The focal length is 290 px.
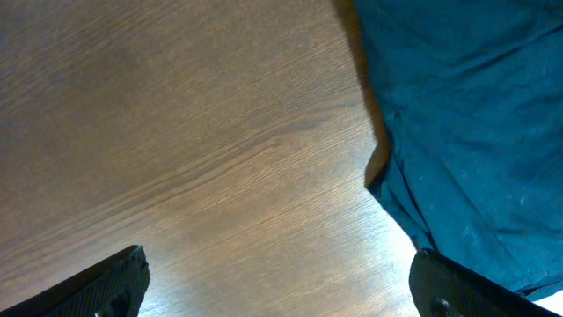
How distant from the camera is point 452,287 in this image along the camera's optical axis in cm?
7.3

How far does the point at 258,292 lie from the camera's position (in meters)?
0.352

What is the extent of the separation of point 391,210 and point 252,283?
18.8 centimetres

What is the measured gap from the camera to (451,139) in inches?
11.27

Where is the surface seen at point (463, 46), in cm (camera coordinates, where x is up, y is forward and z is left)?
(10.3, 26.2, -17.1)

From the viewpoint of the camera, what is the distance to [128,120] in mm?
315

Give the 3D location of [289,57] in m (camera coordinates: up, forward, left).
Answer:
(0.105, 0.301, -0.011)

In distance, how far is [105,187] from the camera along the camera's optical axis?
329mm

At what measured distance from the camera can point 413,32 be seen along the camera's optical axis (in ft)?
0.854

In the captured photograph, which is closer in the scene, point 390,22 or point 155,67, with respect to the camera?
point 390,22

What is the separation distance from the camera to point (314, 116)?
12.27 inches

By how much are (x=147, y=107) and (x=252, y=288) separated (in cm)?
24.6

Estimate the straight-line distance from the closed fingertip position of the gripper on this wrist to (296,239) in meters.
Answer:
0.252

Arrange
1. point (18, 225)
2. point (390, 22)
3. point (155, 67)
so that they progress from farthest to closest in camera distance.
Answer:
point (18, 225)
point (155, 67)
point (390, 22)

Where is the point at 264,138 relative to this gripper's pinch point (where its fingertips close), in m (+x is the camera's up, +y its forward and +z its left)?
(0.056, 0.222, 0.016)

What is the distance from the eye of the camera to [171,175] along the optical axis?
0.326 metres

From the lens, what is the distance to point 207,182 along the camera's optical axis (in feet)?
1.072

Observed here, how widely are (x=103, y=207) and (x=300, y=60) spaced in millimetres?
282

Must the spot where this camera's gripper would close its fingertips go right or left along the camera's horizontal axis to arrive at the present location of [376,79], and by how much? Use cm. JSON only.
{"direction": "right", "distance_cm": 9.6}

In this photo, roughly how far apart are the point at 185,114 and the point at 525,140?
0.353 meters

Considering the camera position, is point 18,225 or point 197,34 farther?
point 18,225

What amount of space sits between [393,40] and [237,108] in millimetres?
168

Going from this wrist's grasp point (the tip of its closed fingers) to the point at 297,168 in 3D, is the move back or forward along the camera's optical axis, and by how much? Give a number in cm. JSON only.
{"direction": "forward", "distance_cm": 22.7}

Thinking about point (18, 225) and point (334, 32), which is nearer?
point (334, 32)

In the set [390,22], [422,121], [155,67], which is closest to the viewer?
[390,22]

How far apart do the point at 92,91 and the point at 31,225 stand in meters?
0.183

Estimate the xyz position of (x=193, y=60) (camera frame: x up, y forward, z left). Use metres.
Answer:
(0.103, 0.302, 0.091)
